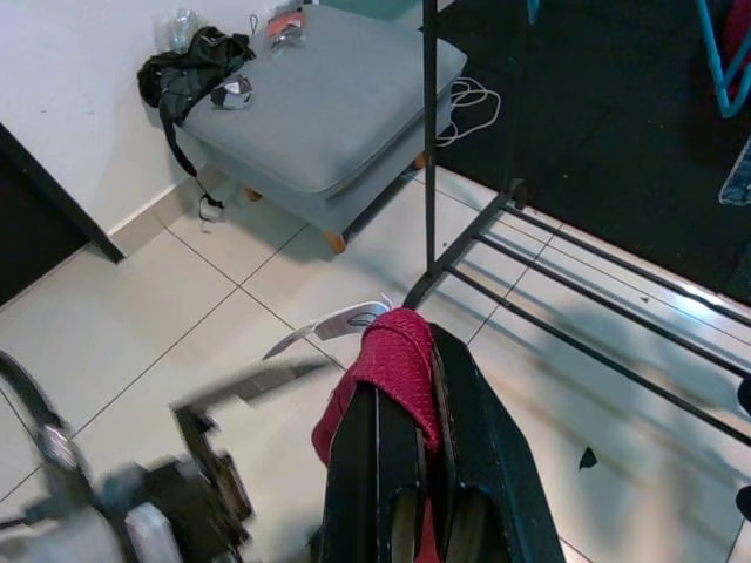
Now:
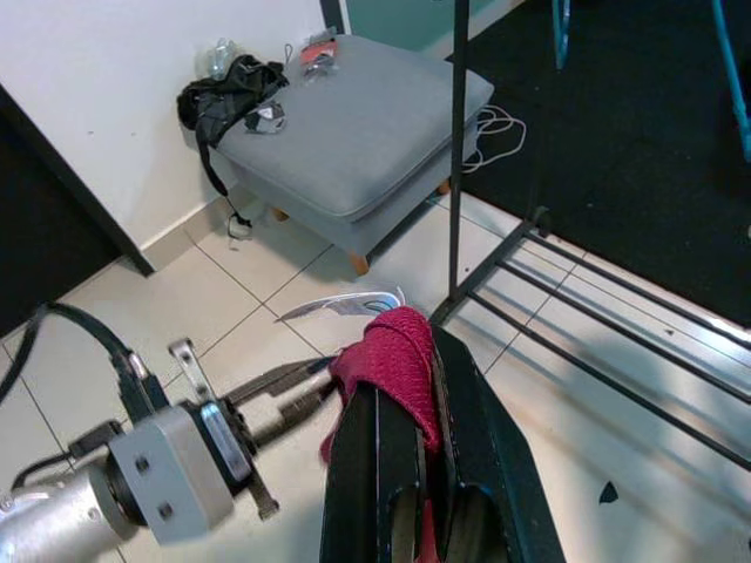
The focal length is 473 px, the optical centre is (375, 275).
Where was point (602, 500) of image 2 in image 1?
[582, 465]
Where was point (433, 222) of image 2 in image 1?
[409, 197]
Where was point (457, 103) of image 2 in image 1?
[428, 74]
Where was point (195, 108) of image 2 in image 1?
[157, 84]
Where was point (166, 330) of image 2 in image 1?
[139, 317]
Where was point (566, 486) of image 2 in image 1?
[547, 453]
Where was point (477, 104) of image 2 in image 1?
[449, 75]
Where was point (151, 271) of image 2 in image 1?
[122, 257]
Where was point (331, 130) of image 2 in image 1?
[301, 105]
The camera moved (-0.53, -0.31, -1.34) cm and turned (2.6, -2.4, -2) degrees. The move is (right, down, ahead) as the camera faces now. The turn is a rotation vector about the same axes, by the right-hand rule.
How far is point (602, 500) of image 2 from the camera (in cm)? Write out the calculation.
Match in image 1: (582, 465)
Lens distortion: small
Corrected for the turn = (582, 465) rotated by (-2.6, 2.4, 2) degrees = (603, 502)
Disparity in y = 502 − 500 = 2 px, too small to triangulate
Estimated depth ≈ 82.8 cm
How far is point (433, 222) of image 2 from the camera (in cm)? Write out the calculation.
Match in image 1: (409, 197)
Lens distortion: small
Corrected for the turn = (409, 197) rotated by (-2.6, 2.4, 2) degrees = (431, 220)
Disparity in x = 431 − 433 = -2 px, too small to triangulate
Estimated depth ≈ 126.5 cm
